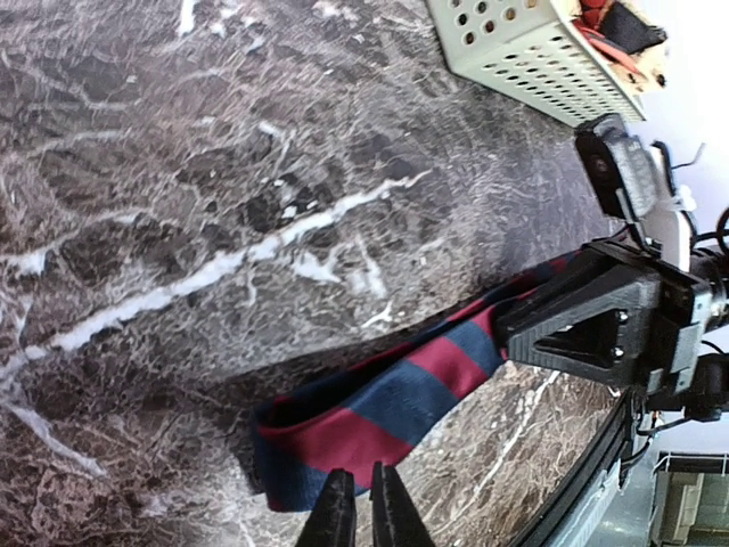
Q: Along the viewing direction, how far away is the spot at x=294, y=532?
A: About 6.1 cm.
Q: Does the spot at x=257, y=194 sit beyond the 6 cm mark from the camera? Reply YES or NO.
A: YES
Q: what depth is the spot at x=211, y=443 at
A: Roughly 11.2 cm.
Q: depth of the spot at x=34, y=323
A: Estimated at 8.4 cm.
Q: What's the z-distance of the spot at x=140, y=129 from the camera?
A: 10.8 cm or so.
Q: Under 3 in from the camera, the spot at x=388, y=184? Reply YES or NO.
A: NO
